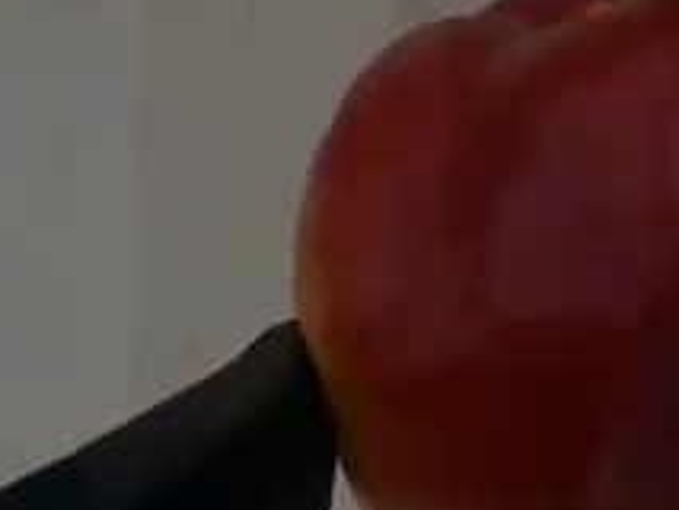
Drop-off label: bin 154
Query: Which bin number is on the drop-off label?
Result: The drop-off label says bin 154.
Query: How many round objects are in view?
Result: One
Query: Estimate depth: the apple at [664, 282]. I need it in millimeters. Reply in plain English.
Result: The depth is 75 millimeters.
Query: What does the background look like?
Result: The background is a plain, dim grey surface.
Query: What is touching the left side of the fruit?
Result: A black gripper finger
